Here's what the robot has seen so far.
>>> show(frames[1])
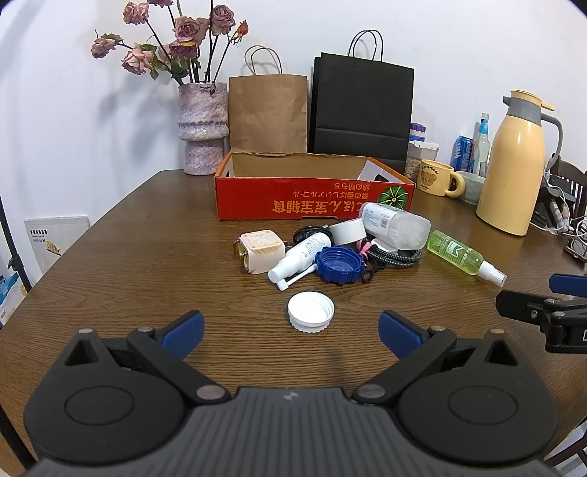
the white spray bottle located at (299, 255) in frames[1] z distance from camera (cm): 29.4
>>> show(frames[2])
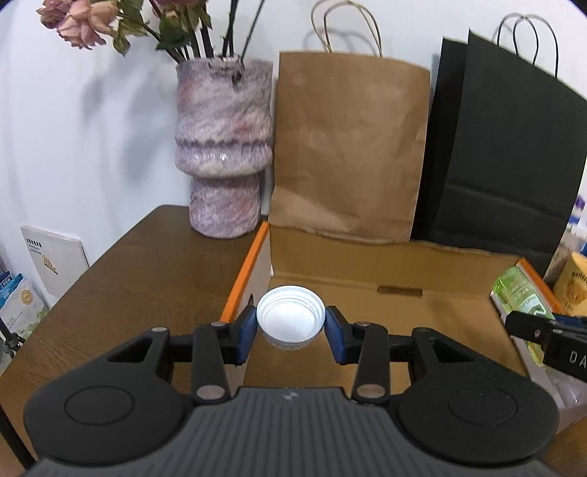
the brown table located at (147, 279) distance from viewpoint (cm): 29.1
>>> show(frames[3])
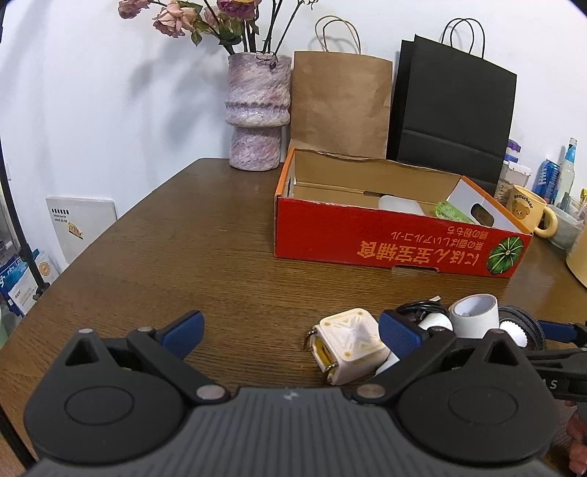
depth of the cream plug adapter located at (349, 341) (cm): 16.5
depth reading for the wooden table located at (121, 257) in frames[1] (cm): 31.5
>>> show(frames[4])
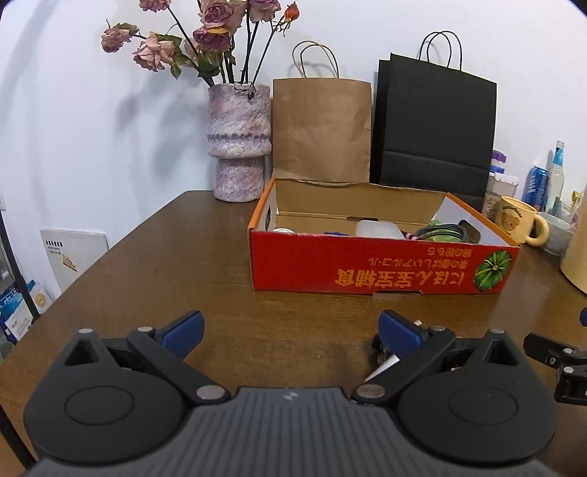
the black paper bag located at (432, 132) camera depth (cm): 45.0
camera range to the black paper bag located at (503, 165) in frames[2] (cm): 25.7
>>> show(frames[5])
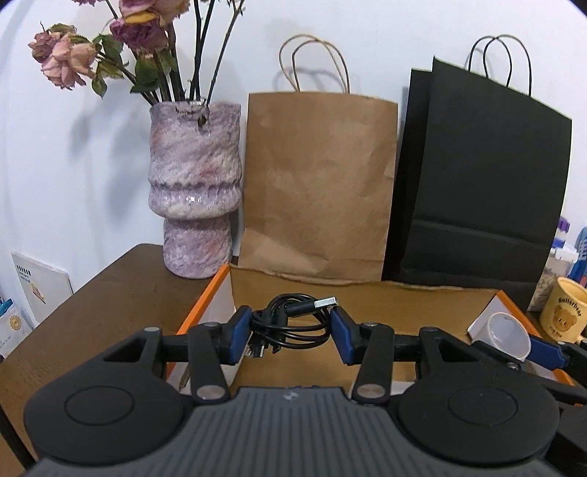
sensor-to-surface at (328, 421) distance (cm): 4.9
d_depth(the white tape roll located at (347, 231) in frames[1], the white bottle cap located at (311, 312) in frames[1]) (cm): 11.0
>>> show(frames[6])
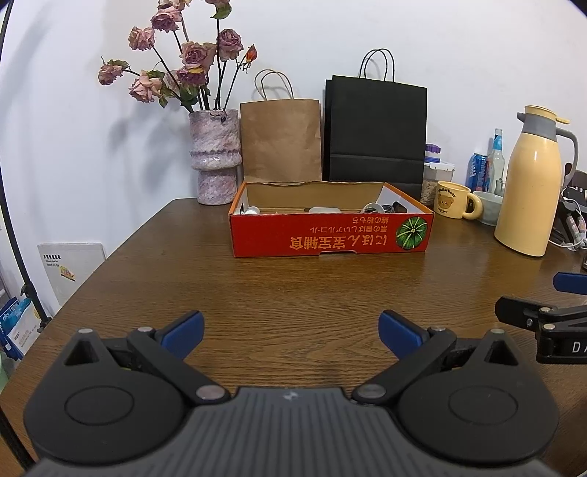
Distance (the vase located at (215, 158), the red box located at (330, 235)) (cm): 36.5
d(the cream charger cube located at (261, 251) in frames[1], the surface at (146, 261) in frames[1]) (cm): 15.2
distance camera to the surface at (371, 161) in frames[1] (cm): 59.7
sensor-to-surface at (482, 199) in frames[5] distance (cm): 27.4
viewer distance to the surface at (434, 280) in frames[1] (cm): 30.2
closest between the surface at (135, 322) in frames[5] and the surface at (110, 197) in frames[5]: surface at (135, 322) in frames[5]
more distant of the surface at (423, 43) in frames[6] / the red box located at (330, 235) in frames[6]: surface at (423, 43) in frames[6]
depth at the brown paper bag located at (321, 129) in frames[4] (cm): 51.5
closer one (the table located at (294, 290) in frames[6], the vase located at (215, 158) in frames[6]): table
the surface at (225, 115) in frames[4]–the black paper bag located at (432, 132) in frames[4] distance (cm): 39.8
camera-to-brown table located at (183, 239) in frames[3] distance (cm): 31.3
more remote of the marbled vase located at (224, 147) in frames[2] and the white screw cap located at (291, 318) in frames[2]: marbled vase
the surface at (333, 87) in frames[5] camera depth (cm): 35.0
